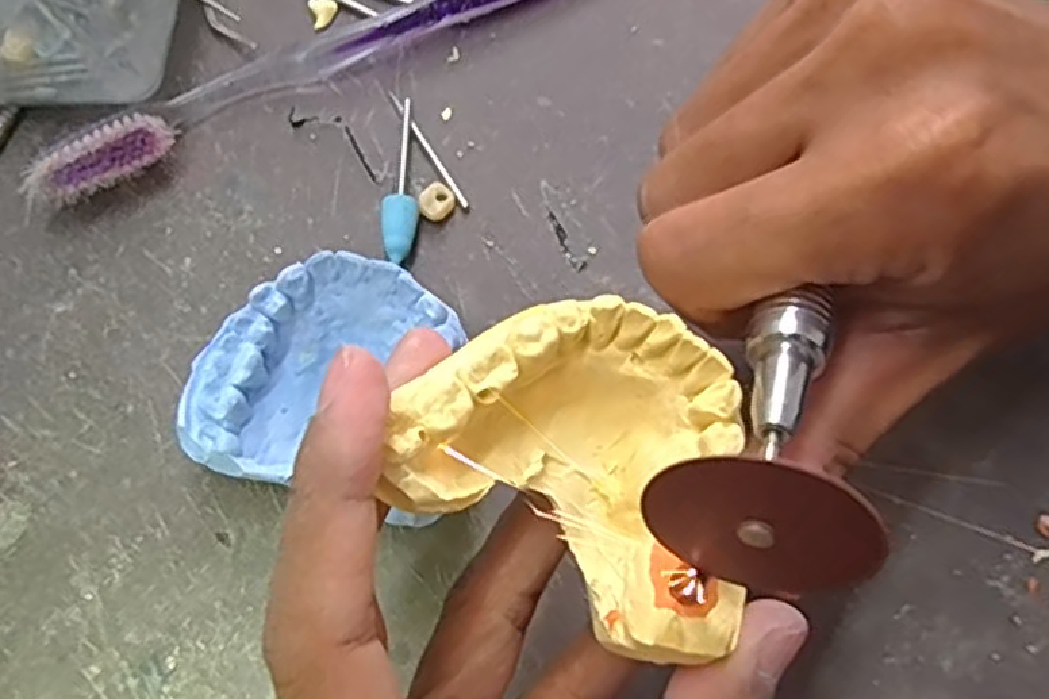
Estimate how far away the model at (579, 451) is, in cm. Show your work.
Edge pixels: (617, 295), (617, 654)
Actual span: about 6.3 cm
Span in pixels = 654 - 295 = 359 px
Focal length: about 850 px
Depth = focal length * actual span / span in pixels = 850 * 6.3 / 359 = 14.9 cm
